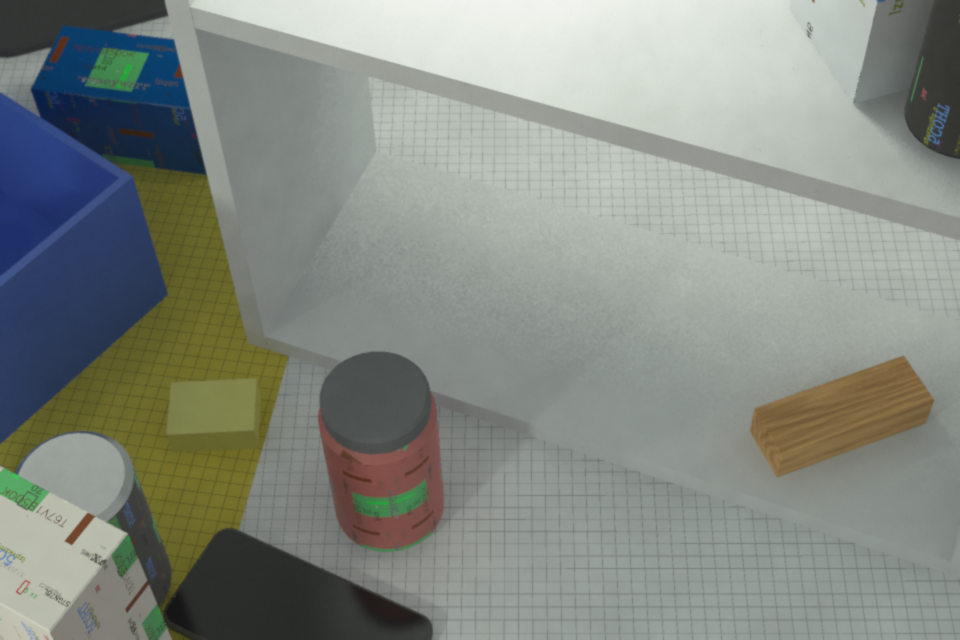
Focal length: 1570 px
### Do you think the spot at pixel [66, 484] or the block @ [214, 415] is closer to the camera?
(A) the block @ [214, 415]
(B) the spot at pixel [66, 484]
B

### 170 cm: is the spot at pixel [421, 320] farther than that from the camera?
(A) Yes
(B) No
B

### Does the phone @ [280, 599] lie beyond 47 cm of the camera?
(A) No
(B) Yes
B

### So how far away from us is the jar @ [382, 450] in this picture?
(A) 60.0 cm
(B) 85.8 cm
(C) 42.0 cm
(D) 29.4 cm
B

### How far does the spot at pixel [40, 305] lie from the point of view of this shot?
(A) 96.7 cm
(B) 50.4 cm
A

